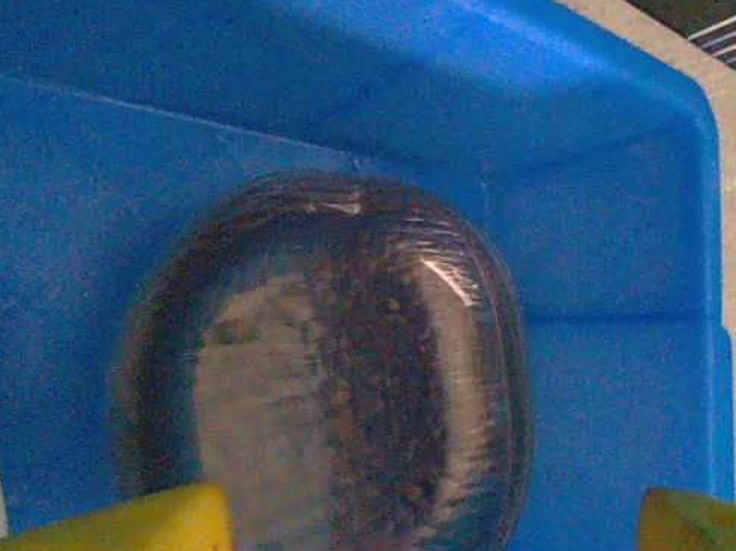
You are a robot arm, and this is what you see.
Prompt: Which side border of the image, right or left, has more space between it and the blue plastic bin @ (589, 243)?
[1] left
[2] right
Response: 1

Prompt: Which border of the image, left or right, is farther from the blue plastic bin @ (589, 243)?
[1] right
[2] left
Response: 2

